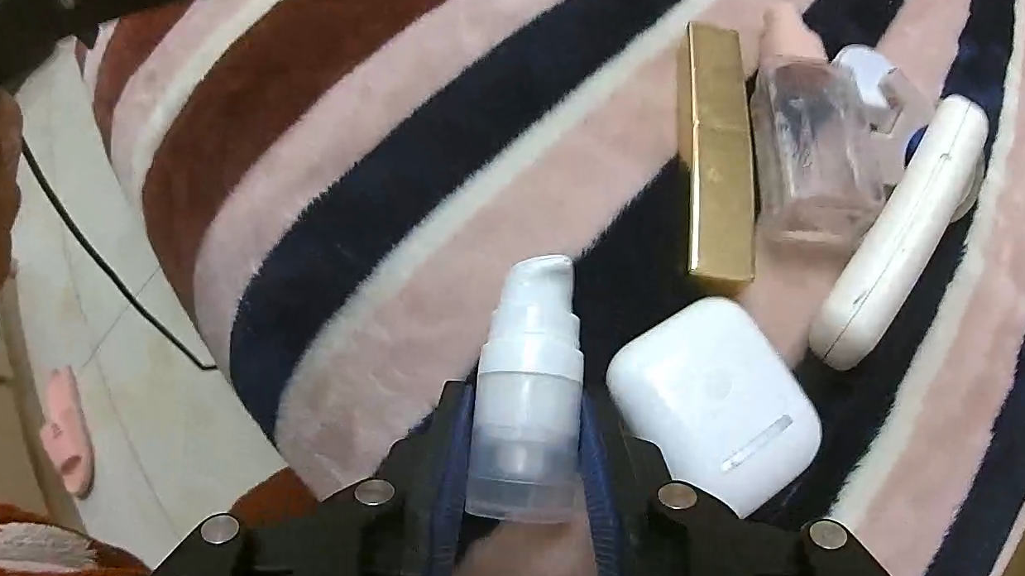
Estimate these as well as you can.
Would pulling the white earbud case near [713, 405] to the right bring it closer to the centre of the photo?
no
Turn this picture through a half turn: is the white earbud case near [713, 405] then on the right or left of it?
left
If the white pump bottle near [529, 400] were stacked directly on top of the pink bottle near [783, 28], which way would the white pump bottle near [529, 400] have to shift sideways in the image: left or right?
right
